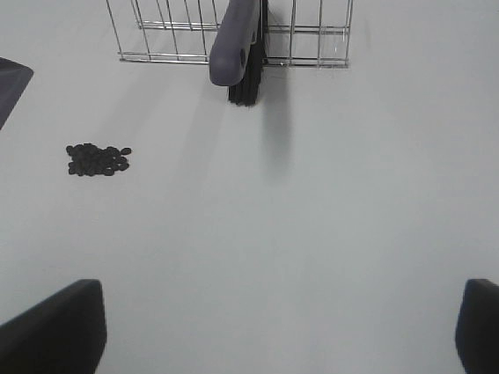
The separation between the fingertips and the brush handle measures 29.9 cm.
